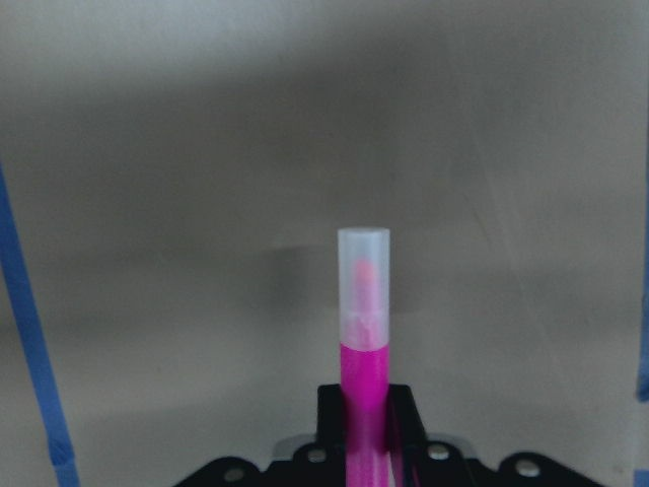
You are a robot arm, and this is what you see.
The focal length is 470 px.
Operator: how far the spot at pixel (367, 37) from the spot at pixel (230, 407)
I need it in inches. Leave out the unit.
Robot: 5.9
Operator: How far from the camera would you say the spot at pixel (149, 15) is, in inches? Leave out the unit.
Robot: 6.4
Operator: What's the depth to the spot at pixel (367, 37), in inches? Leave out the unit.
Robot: 6.2
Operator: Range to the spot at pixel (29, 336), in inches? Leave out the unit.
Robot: 7.5
